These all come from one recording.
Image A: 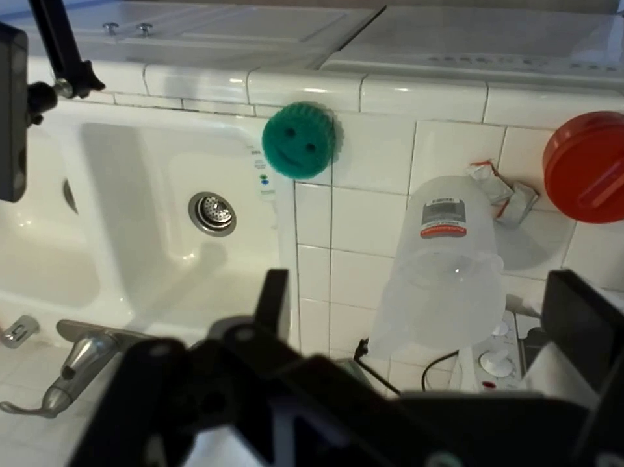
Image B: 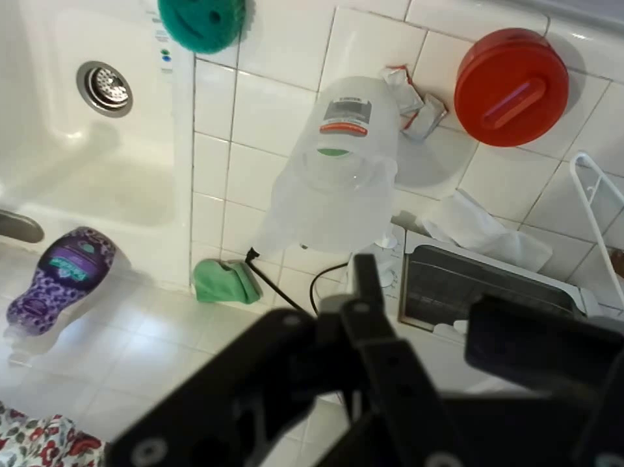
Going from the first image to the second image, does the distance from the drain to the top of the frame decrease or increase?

decrease

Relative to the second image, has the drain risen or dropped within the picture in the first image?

dropped

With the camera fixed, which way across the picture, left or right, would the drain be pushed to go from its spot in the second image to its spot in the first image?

right

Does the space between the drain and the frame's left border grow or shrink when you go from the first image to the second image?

shrink

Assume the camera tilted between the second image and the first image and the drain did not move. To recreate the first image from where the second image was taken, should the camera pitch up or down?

up

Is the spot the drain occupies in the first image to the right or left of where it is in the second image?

right

